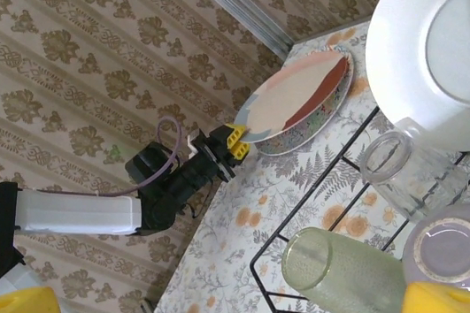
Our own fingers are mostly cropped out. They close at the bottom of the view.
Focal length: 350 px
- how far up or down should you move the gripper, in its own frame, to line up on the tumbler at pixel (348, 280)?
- 13.4cm down
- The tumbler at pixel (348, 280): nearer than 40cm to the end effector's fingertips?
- yes
